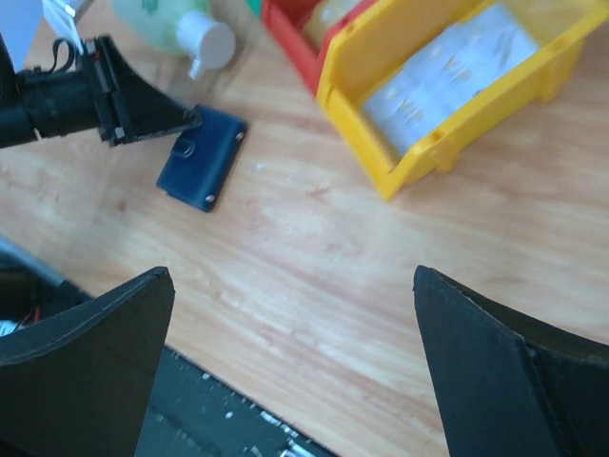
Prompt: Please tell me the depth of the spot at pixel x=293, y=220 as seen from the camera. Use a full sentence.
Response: The z-distance from the camera to the spot at pixel x=293, y=220 is 0.394 m.

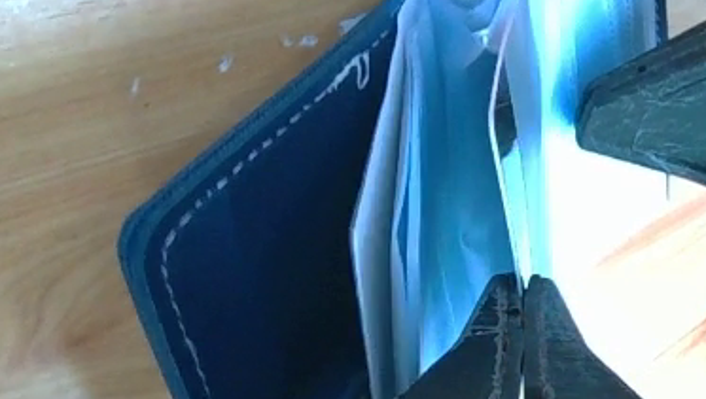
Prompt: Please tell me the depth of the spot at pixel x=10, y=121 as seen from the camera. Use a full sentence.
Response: The z-distance from the camera to the spot at pixel x=10, y=121 is 0.120 m.

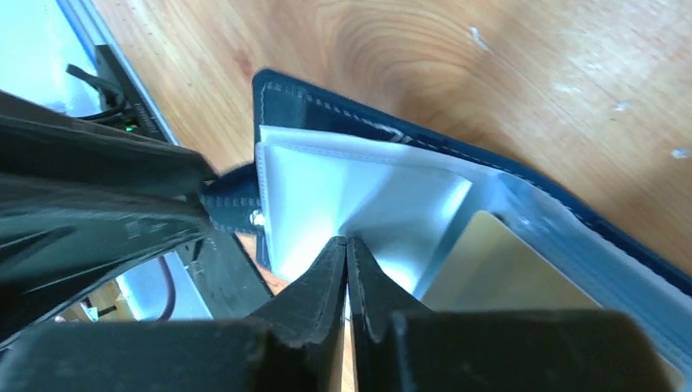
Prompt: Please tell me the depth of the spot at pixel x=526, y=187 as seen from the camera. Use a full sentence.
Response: The z-distance from the camera to the spot at pixel x=526, y=187 is 0.105 m.

